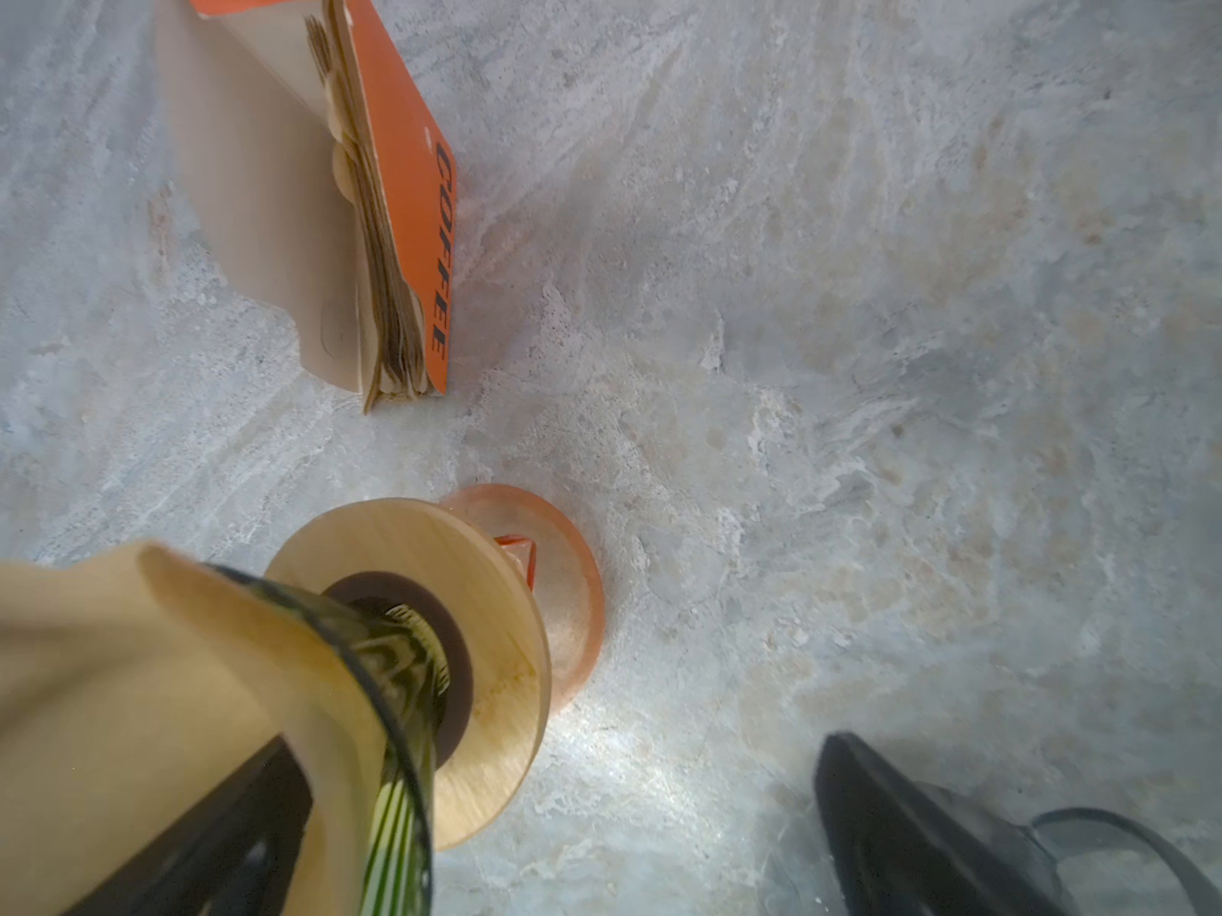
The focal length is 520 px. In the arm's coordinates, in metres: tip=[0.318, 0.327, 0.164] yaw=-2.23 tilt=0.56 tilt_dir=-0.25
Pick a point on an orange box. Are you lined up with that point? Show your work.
Orange box: pixel (240, 85)
Where the gripper would land: (638, 594)
Error right in the picture ≈ -0.125 m
Error up in the picture ≈ 0.176 m
Picture right, in the arm's axes = (cos(yaw), sin(yaw)) = (cos(-2.23), sin(-2.23)) = (-0.612, -0.790)
Picture up, in the arm's axes = (-sin(yaw), cos(yaw)) = (0.790, -0.612)
Move = error right × picture right + error up × picture up = -0.125 × (-0.612, -0.790) + 0.176 × (0.790, -0.612) = (0.216, -0.009) m
New position = tip + move = (0.318, 0.327) + (0.216, -0.009) = (0.534, 0.318) m
Length of the move = √(0.216² + (-0.009)²) = 0.216 m
Lined up (within 0.02 m)? 0.216 ≥ 0.02, so no
